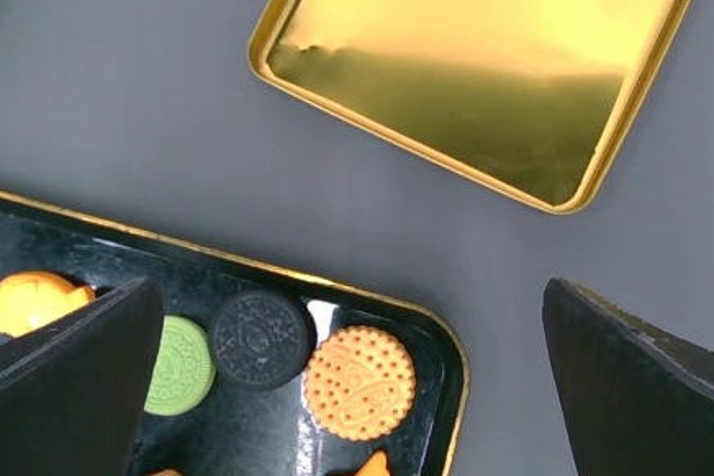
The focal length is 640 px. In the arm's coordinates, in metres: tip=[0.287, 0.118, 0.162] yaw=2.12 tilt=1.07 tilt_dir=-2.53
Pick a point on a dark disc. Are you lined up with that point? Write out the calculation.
Dark disc: at (262, 339)
Where the gripper would land, going straight down: (388, 311)
Offset right in the picture: about -0.055 m
Offset up in the picture: about -0.012 m
Picture right, in the arm's axes = (cos(yaw), sin(yaw)) = (cos(2.12), sin(2.12)) = (-0.522, 0.853)
Picture up, in the arm's axes = (-sin(yaw), cos(yaw)) = (-0.853, -0.522)
Move = offset right * picture right + offset up * picture up = -0.055 * (-0.522, 0.853) + (-0.012) * (-0.853, -0.522) = (0.039, -0.041) m
Target = tip + move = (0.287, 0.118) + (0.039, -0.041) = (0.326, 0.077) m
Distance to move = sqrt(0.039^2 + (-0.041)^2) = 0.057 m
Lined up (within 0.02 m)? 0.057 >= 0.02, so no
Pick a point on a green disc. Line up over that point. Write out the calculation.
Green disc: at (182, 373)
Where the gripper would land, going straight down: (388, 311)
Offset right in the picture: about -0.093 m
Offset up in the picture: about -0.027 m
Picture right, in the arm's axes = (cos(yaw), sin(yaw)) = (cos(2.12), sin(2.12)) = (-0.522, 0.853)
Picture up, in the arm's axes = (-sin(yaw), cos(yaw)) = (-0.853, -0.522)
Move = offset right * picture right + offset up * picture up = -0.093 * (-0.522, 0.853) + (-0.027) * (-0.853, -0.522) = (0.072, -0.065) m
Target = tip + move = (0.287, 0.118) + (0.072, -0.065) = (0.359, 0.053) m
Distance to move = sqrt(0.072^2 + (-0.065)^2) = 0.097 m
Already lined up (within 0.02 m)? 0.097 >= 0.02, so no
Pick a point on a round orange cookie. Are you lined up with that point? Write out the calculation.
Round orange cookie: at (361, 372)
Where the gripper would land, going straight down: (388, 311)
Offset right in the picture: about -0.012 m
Offset up in the picture: about -0.025 m
Picture right, in the arm's axes = (cos(yaw), sin(yaw)) = (cos(2.12), sin(2.12)) = (-0.522, 0.853)
Picture up, in the arm's axes = (-sin(yaw), cos(yaw)) = (-0.853, -0.522)
Move = offset right * picture right + offset up * picture up = -0.012 * (-0.522, 0.853) + (-0.025) * (-0.853, -0.522) = (0.028, 0.003) m
Target = tip + move = (0.287, 0.118) + (0.028, 0.003) = (0.315, 0.121) m
Distance to move = sqrt(0.028^2 + 0.003^2) = 0.028 m
Lined up (within 0.02 m)? 0.028 >= 0.02, so no
